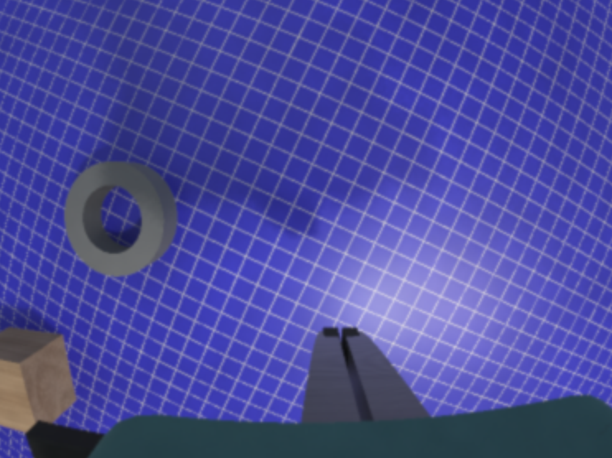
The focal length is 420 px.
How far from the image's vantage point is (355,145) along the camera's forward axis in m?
0.192

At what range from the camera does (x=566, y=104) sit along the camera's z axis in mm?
186

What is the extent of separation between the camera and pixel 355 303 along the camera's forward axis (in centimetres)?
20.3

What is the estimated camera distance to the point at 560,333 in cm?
20.3

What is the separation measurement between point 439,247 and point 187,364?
14.2cm

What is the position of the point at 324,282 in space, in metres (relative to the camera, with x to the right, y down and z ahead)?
(0.009, 0.026, 0.202)

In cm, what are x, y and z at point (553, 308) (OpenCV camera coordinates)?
(13.4, 4.5, 20.1)

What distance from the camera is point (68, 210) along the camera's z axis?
0.594 ft

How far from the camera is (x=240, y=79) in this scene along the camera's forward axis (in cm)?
19.0

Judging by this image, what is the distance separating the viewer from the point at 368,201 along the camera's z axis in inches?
7.71

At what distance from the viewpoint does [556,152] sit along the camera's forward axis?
0.190 metres

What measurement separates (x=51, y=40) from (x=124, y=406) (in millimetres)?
211
